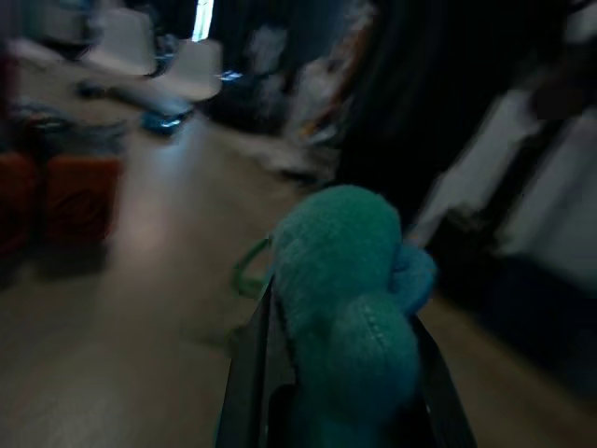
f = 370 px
Check whether the distance from the camera to the spot at pixel column 107, row 235 is below 0.17 m. Answer yes or no.
Answer:
no
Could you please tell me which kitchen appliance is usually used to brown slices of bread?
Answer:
A toaster
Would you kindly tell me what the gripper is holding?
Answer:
A fuzzy teal plush item
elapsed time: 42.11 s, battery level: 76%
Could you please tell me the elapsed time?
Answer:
42.11 s
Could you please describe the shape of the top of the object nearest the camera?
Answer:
Its top is rounded, like a dome.
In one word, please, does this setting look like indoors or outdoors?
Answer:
Indoors
In this photo, does the teal plush @ column 350, row 303 lie less than 0.06 m from the point the shot was taken from? Answer yes or no.
Answer:
no
